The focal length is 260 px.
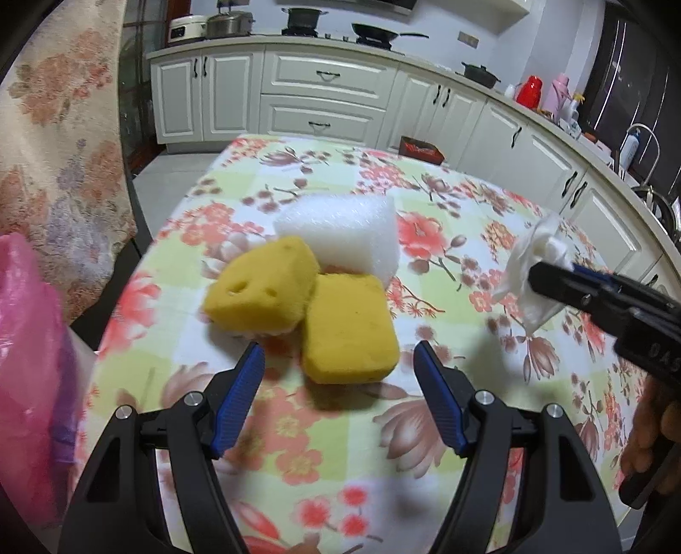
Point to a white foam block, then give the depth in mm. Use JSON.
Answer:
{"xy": [341, 230], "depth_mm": 161}

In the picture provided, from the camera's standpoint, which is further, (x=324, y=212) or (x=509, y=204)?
(x=509, y=204)

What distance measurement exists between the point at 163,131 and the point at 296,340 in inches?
73.97

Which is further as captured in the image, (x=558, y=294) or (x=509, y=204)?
(x=509, y=204)

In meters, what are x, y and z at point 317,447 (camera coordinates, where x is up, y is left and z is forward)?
(-0.092, 0.012, 0.124)

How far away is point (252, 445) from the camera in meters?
0.118

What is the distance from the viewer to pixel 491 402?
6.7cm

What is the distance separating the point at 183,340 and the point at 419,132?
164.5 centimetres

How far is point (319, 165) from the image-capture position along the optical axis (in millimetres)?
310

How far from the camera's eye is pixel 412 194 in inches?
11.98

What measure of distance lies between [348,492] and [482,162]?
163.8 centimetres

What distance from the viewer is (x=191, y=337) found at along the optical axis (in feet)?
0.489

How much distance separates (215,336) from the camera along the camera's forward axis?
0.504 ft

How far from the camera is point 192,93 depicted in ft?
3.548

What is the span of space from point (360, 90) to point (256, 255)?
1470 mm

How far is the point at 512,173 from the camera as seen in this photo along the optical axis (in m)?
1.016

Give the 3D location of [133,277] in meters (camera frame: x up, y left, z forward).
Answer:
(0.003, 0.166, 0.165)
